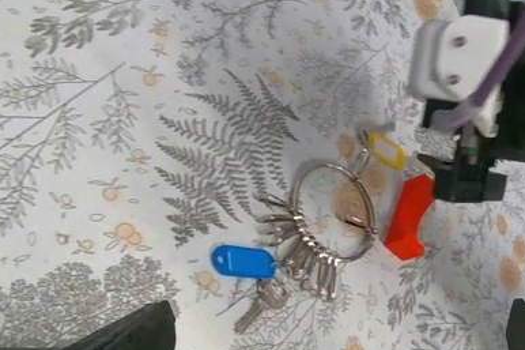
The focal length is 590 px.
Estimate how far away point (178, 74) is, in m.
0.410
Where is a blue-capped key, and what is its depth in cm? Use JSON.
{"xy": [238, 262], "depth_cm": 39.9}
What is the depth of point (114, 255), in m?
0.350
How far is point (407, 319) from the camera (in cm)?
50.3
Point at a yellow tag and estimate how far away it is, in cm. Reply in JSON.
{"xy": [385, 150], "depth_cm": 53.3}
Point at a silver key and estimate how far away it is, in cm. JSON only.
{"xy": [269, 300], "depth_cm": 41.6}
